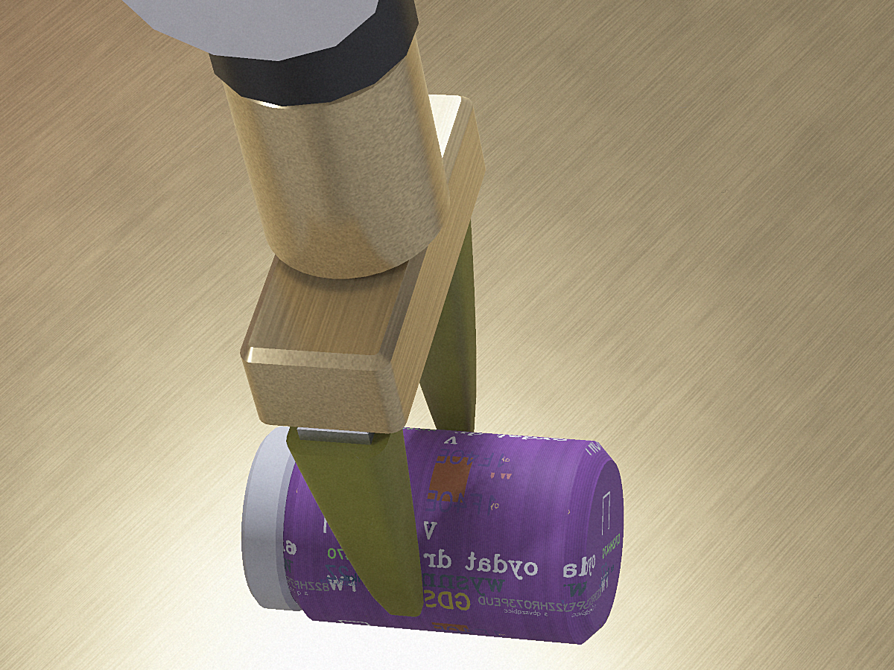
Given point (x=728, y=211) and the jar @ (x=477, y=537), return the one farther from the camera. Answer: point (x=728, y=211)
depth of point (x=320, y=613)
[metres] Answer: approximately 1.096 m
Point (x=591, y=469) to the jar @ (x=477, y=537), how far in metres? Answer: approximately 0.045 m
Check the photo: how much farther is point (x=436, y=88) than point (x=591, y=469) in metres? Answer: approximately 0.364 m
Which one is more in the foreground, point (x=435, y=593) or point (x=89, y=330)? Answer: point (x=435, y=593)
